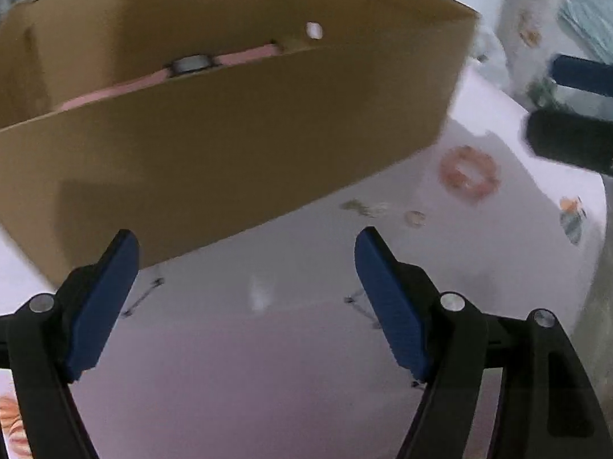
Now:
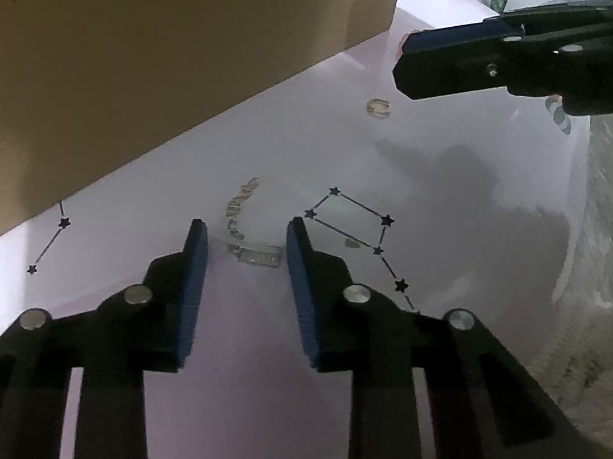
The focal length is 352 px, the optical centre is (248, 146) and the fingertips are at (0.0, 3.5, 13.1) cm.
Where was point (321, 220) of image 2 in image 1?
[357, 305]
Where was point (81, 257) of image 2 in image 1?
[171, 310]
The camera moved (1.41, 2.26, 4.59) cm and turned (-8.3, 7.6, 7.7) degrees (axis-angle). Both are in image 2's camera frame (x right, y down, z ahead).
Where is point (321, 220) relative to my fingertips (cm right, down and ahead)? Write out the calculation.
In image 1: (357, 305)
Lens distortion: too large to triangulate
Depth by eye ≈ 13.2 cm
Right of the camera = (x − centre x) × depth ÷ focal length = (321 − 248) × 13.2 ÷ 352 = 2.7 cm
Down from the camera = (y − centre y) × depth ÷ focal length = (220 − 146) × 13.2 ÷ 352 = 2.8 cm
Offset = (right, down, depth) − fingertips = (2.7, 2.8, 13.2) − (0.0, 3.5, 13.1) = (2.7, -0.7, 0.1) cm
Between the fingers? maybe
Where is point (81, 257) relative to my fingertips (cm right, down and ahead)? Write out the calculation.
In image 1: (171, 310)
Lens distortion: too large to triangulate
Depth by eye ≈ 12.2 cm
Right of the camera ≈ -6.6 cm
Down from the camera ≈ 4.4 cm
Offset = (right, down, depth) − fingertips = (-6.6, 4.4, 12.2) − (0.0, 3.5, 13.1) = (-6.6, 0.9, -0.9) cm
Between the fingers? no
